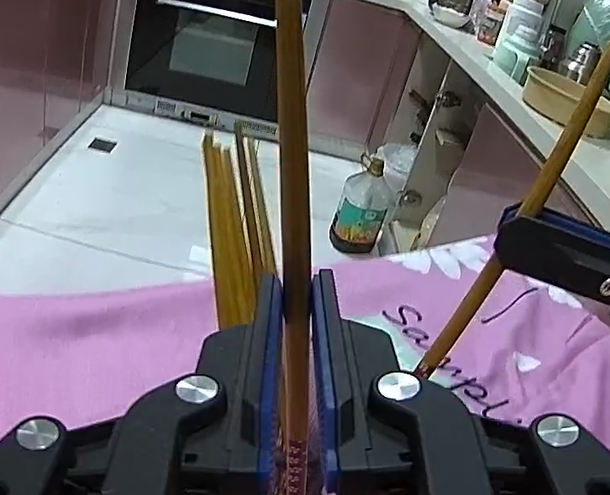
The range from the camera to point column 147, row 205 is 1.72 metres.
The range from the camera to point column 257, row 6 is 1.97 metres.
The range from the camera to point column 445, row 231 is 1.37 metres.
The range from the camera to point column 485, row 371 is 0.43 metres.
